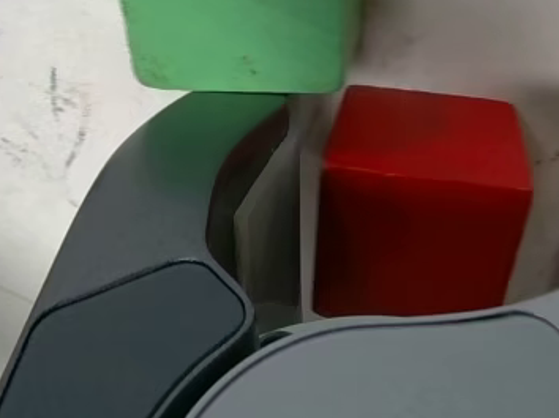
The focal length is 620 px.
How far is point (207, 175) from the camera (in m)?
0.09
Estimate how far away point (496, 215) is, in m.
0.11
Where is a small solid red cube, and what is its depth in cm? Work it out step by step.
Location: (427, 171)
Edges: (319, 200), (527, 212)
Apparent span = sqrt((527 - 319)^2 + (212 - 200)^2) = 208 px
True span ≈ 3.7 cm
Depth = focal length * true span / apparent span = 620 * 3.7 / 208 = 11.0 cm
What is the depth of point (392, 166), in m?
0.11
